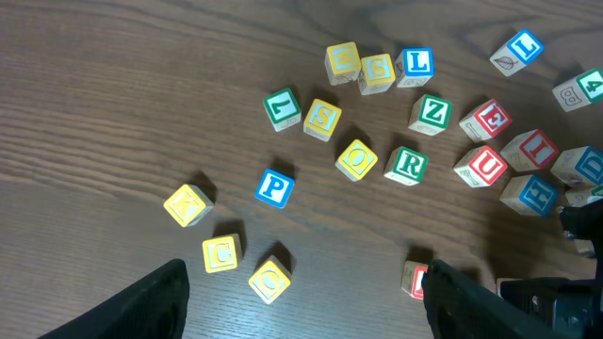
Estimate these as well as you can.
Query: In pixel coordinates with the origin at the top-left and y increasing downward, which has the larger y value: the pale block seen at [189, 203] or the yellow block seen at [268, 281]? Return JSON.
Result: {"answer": "the yellow block"}
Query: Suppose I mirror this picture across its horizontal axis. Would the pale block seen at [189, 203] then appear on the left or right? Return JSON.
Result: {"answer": "left"}
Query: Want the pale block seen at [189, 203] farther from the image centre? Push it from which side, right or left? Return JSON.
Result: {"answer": "right"}
